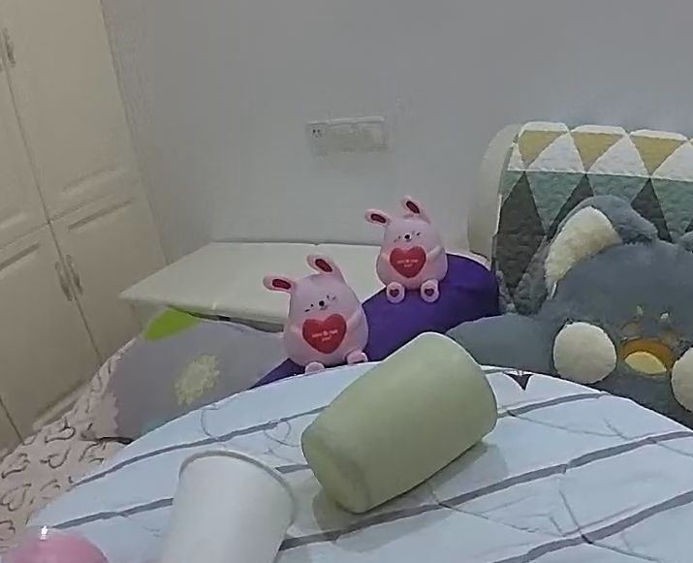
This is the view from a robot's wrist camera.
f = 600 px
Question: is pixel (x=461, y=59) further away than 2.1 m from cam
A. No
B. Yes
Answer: A.

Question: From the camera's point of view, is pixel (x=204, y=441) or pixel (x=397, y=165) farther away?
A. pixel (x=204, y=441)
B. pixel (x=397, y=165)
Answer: B.

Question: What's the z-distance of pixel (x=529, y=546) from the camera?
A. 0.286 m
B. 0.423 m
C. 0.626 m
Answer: A.

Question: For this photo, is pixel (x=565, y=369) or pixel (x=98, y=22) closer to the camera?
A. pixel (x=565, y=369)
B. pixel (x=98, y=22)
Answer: A.

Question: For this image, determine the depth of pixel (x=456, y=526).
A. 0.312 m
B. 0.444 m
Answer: A.

